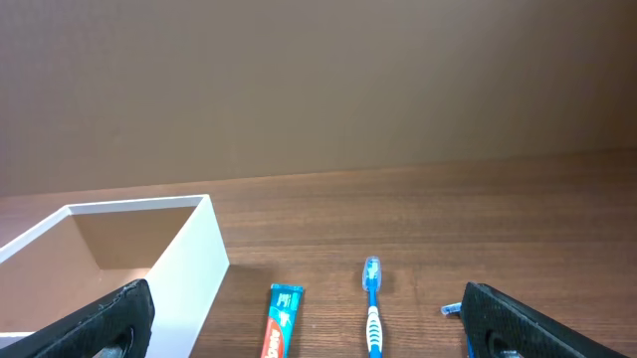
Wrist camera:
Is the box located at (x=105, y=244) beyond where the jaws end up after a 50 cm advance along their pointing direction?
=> No
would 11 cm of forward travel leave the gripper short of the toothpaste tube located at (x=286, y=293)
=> Yes
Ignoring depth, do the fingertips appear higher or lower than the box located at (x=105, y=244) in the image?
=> Lower
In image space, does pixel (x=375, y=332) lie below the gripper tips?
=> Yes
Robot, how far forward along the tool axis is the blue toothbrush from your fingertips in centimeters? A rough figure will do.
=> 20 cm
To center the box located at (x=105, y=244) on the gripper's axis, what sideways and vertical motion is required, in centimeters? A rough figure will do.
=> Left by 26 cm, then down by 17 cm
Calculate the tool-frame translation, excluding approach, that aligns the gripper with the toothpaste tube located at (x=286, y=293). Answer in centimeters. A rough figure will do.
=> Left by 3 cm, then down by 18 cm
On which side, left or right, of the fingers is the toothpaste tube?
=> Left
